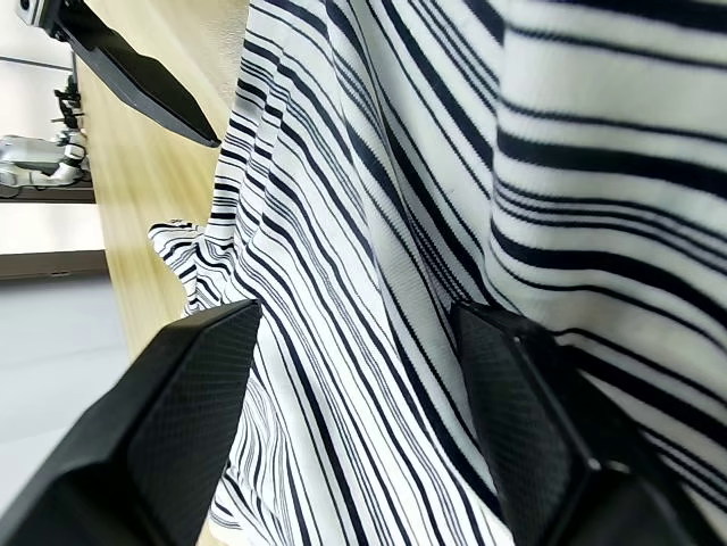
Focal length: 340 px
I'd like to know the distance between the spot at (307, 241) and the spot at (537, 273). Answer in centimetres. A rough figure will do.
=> 10 cm
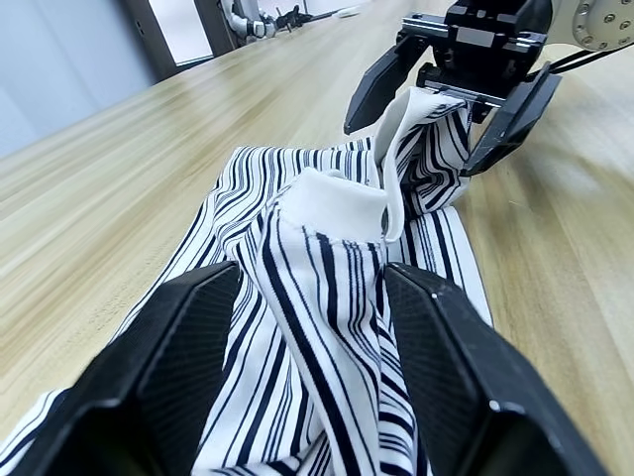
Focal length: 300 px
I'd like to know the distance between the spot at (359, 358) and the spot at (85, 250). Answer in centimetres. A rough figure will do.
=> 28 cm
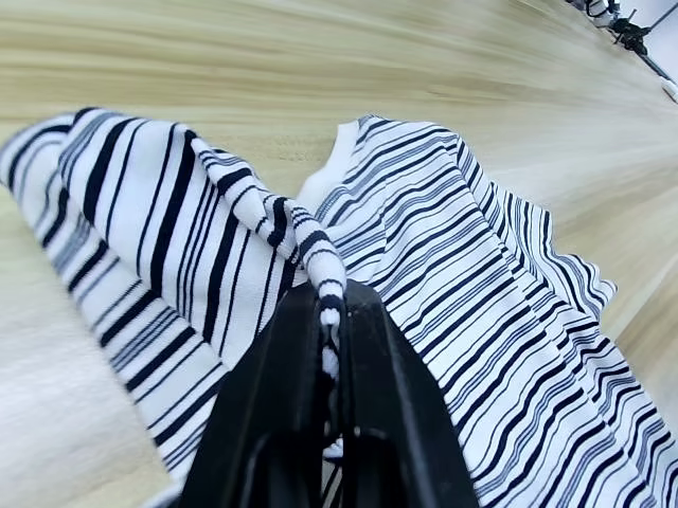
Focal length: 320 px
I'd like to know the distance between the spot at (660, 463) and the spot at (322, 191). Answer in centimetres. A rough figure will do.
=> 28 cm
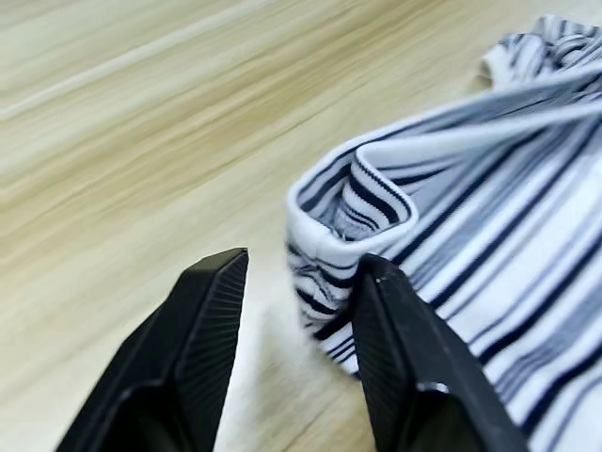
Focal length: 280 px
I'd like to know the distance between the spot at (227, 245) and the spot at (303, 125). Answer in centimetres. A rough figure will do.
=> 9 cm
